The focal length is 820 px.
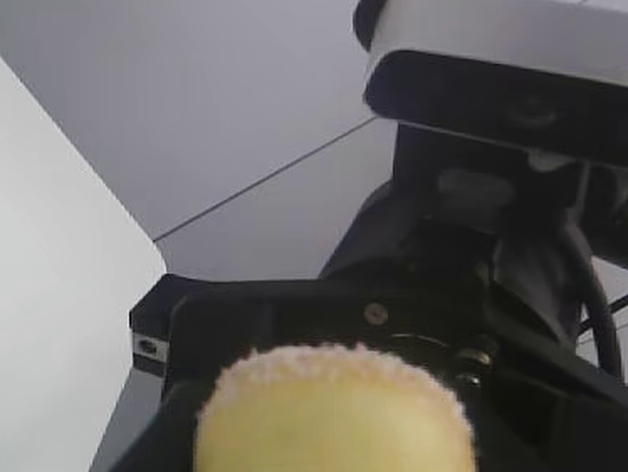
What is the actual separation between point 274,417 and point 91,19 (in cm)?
79.2

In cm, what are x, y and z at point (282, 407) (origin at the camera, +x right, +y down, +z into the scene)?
(-0.3, 1.8, 8.5)

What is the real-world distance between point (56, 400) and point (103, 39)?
0.419 m

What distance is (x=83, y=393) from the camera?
56.2cm

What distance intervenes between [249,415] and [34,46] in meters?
0.816

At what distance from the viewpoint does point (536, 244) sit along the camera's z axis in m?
0.211

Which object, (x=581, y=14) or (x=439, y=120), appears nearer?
(x=581, y=14)

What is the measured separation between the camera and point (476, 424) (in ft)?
0.335

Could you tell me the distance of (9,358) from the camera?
517 millimetres

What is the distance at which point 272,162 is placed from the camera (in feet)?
2.968

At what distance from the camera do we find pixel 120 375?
0.607 meters

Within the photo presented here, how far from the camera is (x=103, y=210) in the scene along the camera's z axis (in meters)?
0.692

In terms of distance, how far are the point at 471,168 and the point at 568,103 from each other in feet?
0.133

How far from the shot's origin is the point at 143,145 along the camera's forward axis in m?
0.891

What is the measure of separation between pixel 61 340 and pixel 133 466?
0.502 metres

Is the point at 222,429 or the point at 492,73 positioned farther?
the point at 492,73

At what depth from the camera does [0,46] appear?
827mm

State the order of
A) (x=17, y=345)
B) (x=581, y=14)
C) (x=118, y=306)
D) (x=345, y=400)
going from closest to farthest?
1. (x=345, y=400)
2. (x=581, y=14)
3. (x=17, y=345)
4. (x=118, y=306)

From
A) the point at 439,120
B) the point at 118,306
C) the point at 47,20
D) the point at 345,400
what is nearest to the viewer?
the point at 345,400

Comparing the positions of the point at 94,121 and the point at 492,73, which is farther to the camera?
the point at 94,121

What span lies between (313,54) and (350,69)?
0.041 metres

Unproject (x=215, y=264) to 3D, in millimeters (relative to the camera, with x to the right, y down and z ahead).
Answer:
(-116, 34, 971)

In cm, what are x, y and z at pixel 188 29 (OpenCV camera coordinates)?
(-12.4, -20.5, 81.7)
